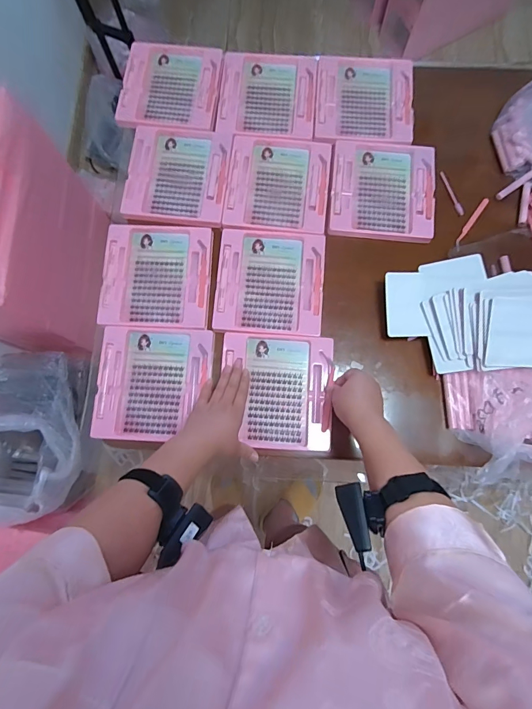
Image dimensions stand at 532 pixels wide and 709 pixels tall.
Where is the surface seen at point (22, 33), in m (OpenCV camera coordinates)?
(-0.926, -1.222, 1.456)

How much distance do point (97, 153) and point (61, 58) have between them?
0.442m

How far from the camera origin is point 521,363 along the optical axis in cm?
63.4

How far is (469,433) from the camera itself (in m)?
0.628

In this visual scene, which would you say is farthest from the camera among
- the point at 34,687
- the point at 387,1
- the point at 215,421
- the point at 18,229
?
the point at 387,1

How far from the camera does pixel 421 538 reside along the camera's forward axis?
0.359 meters

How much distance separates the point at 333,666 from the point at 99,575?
0.215m

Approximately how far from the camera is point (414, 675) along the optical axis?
0.732ft

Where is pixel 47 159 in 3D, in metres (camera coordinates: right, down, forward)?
(-0.644, -0.576, 1.129)

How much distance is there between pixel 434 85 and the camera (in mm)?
786

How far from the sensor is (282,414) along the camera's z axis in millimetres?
652

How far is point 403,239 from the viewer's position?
711mm

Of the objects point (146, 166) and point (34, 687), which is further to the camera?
point (146, 166)

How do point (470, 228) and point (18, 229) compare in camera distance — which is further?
point (18, 229)

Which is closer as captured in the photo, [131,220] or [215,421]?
[215,421]

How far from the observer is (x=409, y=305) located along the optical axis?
65.5cm

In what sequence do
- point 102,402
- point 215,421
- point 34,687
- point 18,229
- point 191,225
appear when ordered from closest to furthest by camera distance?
point 34,687 → point 215,421 → point 102,402 → point 191,225 → point 18,229

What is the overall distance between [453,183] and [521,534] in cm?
127.9

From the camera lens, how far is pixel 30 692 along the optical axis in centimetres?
19.1

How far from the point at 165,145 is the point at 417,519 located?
30.61 inches

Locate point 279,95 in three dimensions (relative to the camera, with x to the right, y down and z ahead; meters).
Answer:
(0.028, -0.536, 0.792)

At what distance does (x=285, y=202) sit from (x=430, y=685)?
2.327 feet

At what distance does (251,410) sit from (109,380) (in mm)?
251
